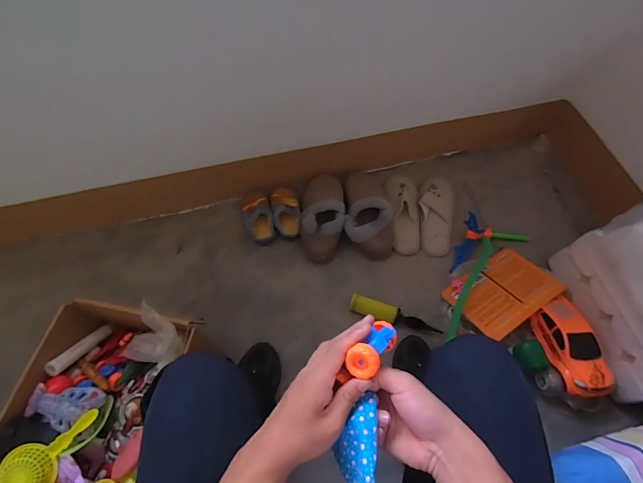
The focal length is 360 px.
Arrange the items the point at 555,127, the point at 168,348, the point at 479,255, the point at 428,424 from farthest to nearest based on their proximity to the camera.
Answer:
the point at 555,127
the point at 479,255
the point at 168,348
the point at 428,424

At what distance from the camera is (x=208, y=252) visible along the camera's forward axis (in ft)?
3.318

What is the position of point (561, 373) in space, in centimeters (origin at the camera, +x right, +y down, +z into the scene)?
(53.0, 29.0, 79.2)

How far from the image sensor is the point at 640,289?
72.9 centimetres

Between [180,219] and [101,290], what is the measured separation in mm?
286

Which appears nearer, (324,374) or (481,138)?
(324,374)

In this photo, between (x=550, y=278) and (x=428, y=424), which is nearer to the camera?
(x=428, y=424)

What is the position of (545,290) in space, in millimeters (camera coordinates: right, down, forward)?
(569, 125, 909)

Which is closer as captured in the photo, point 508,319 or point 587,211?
point 508,319

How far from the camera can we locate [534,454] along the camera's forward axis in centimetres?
37.4

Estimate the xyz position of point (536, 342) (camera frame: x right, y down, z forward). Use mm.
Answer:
(488, 228, 815)

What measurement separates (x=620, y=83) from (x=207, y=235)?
119.9 cm

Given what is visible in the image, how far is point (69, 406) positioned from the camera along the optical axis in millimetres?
636

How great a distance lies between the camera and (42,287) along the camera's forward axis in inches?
38.46

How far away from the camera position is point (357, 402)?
37.4 centimetres

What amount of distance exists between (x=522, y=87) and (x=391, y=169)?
507 mm

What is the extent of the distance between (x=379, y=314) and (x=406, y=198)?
365 millimetres

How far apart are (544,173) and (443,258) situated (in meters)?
0.463

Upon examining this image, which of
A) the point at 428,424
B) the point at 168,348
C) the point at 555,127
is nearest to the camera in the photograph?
the point at 428,424

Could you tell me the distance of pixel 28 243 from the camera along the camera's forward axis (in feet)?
3.267

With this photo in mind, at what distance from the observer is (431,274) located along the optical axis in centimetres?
97.4

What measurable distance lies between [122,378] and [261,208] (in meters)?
0.518

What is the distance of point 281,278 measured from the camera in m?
0.973
